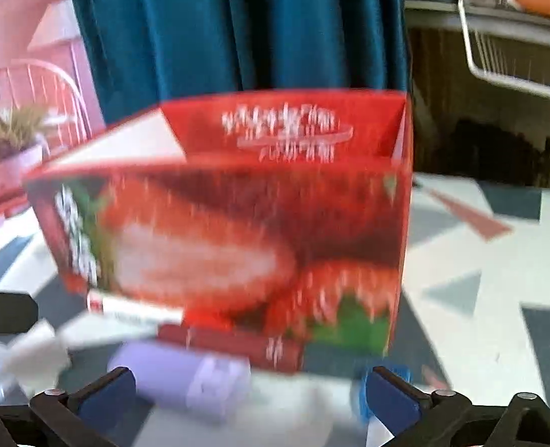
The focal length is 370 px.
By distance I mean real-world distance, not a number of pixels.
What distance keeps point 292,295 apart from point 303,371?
0.050 metres

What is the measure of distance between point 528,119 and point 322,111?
0.764m

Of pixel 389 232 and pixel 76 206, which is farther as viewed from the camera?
pixel 76 206

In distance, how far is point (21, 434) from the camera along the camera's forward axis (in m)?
0.062

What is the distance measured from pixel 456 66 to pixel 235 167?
899 mm

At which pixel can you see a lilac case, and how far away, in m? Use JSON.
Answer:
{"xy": [187, 383], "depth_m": 0.195}

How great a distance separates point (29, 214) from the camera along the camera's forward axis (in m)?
0.536

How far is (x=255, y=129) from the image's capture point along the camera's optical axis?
0.418m

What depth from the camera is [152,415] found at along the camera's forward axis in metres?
0.200

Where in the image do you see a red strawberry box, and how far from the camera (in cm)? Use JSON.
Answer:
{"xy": [238, 232], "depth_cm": 21.6}

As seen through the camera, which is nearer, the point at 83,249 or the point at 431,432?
the point at 431,432

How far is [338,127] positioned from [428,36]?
2.175 feet

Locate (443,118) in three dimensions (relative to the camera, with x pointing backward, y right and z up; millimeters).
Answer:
(-898, 441, 289)

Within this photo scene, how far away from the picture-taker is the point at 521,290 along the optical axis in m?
0.263

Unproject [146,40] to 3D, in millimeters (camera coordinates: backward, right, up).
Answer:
(-489, -183, 278)

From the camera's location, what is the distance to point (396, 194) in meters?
0.174

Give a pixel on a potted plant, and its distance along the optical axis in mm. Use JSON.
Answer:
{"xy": [11, 142], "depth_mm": 779}

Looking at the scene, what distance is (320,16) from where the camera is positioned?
1.436ft

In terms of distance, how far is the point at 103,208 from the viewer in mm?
247

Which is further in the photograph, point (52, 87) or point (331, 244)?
point (52, 87)
